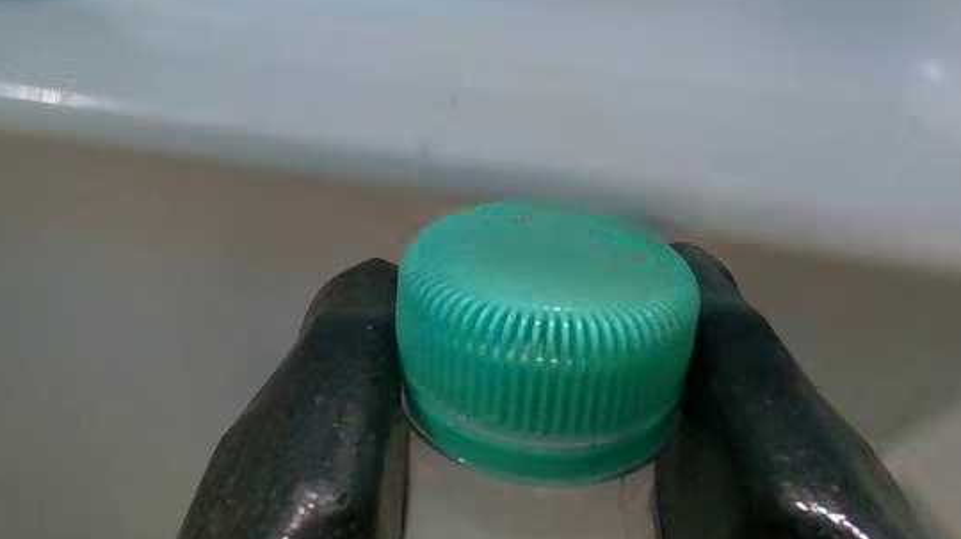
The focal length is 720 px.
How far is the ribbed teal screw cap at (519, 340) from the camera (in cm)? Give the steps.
Physical size: about 2.8 cm
Edges: (397, 321), (685, 366)
Size in pixels = sqrt((685 - 397)^2 + (366 - 321)^2) = 291 px
Distance from the camera = focal length * physical size / size in pixels = 720 * 2.8 / 291 = 6.9 cm
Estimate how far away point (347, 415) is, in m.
0.06
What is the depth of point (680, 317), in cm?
6.9
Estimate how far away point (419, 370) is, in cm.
7.0
